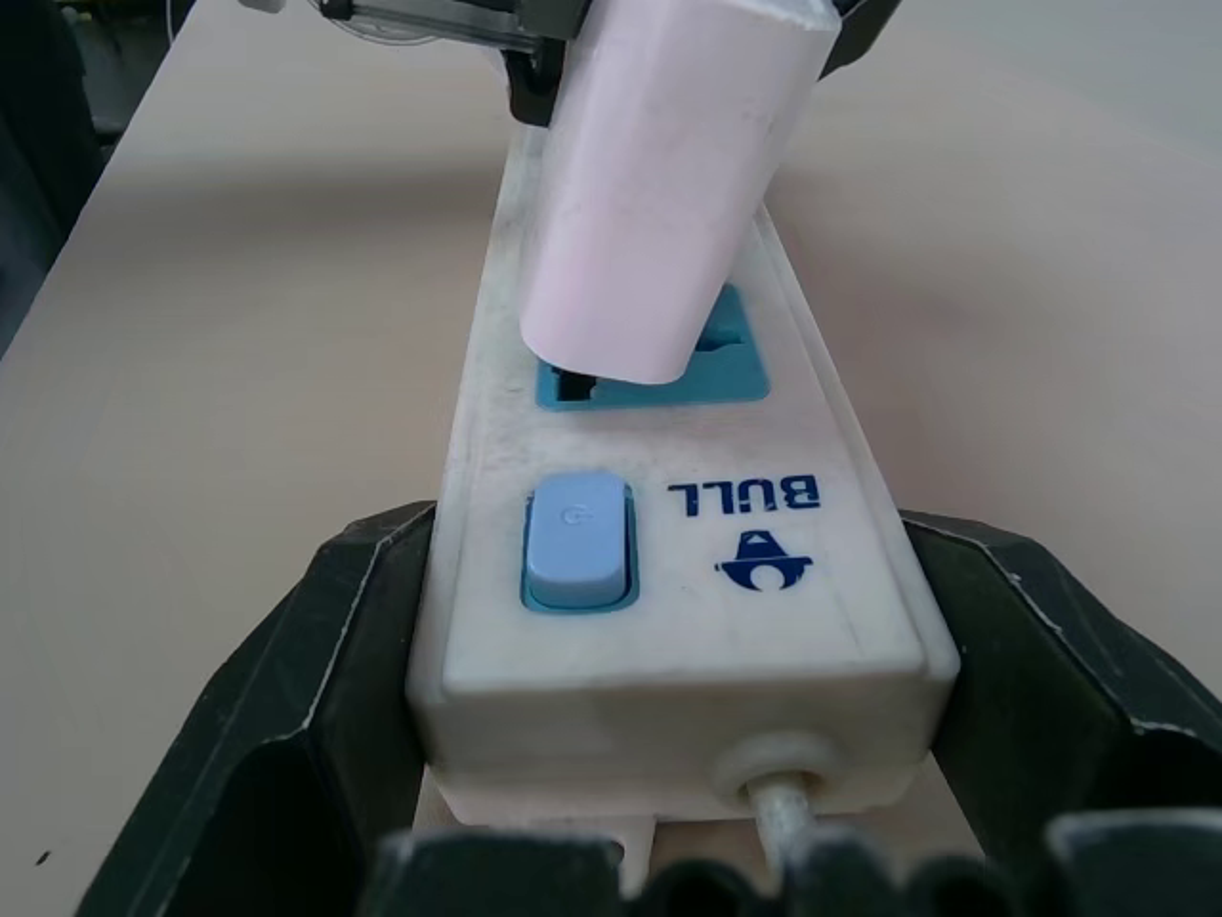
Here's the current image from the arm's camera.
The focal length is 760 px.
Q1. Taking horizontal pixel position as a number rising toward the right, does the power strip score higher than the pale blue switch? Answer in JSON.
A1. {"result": "yes"}

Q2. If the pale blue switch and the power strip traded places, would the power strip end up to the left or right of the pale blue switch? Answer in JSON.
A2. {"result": "left"}

